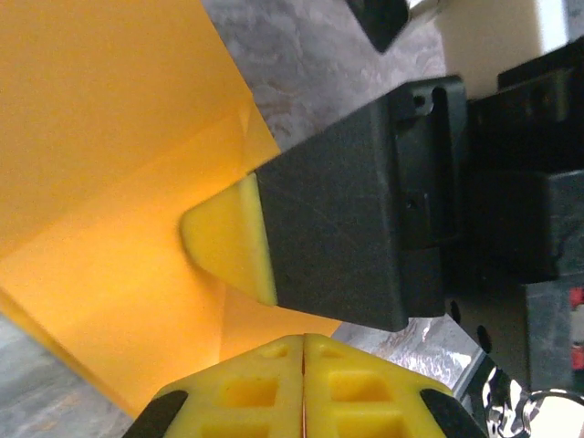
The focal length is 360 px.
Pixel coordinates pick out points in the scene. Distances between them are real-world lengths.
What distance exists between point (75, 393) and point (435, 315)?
10.3 centimetres

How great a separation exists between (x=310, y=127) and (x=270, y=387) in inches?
4.35

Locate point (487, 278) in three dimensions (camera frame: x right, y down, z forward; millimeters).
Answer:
(43, 13, 81)

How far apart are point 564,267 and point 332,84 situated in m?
0.122

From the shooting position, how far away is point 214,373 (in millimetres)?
70

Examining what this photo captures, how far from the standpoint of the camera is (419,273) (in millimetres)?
95

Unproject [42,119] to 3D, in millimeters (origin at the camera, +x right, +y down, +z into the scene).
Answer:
(-65, -26, 91)

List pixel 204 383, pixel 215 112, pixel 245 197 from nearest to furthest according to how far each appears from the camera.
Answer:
1. pixel 204 383
2. pixel 245 197
3. pixel 215 112

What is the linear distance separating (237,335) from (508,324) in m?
0.092

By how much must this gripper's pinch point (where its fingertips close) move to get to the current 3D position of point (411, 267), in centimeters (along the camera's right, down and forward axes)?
(2.9, -2.2, 0.2)

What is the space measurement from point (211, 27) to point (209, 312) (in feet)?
0.321

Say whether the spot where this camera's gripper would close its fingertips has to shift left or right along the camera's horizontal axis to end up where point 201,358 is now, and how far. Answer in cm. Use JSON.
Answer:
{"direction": "left", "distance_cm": 3.5}

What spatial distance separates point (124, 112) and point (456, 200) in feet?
0.313

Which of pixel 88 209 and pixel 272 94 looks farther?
pixel 272 94

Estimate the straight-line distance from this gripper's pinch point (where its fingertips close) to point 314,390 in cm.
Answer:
3.0

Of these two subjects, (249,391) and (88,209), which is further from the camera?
(88,209)

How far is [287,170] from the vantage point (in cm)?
8.6

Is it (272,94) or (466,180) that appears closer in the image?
(466,180)

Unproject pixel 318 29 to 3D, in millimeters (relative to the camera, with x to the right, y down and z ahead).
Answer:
(10, -82, 153)

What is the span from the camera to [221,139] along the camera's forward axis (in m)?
0.125

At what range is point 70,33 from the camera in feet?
0.308

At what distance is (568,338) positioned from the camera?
6.9 centimetres

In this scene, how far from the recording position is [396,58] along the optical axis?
0.192m

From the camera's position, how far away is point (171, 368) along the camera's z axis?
0.386 feet

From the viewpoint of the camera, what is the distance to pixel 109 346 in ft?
0.344

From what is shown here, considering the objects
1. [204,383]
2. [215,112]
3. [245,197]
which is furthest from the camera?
[215,112]

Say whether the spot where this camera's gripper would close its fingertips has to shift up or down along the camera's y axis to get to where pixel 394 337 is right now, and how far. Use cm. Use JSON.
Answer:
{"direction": "down", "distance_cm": 3.3}
